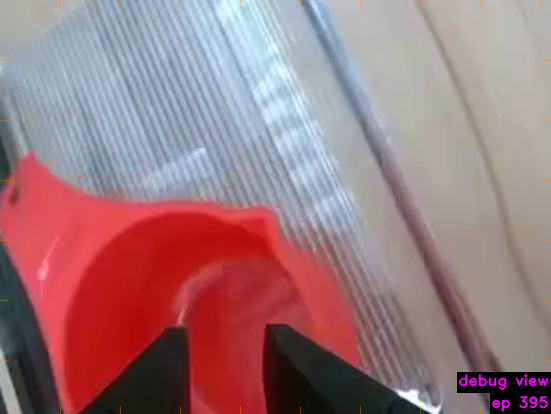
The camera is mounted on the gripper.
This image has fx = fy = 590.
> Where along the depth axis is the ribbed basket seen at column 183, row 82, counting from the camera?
around 222 millimeters
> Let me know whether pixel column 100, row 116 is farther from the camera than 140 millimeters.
yes
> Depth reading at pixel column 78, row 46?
around 237 millimeters
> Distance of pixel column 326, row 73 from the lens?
around 207 millimeters
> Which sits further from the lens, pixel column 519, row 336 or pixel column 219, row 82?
pixel column 219, row 82
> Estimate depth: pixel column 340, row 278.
around 199 millimeters
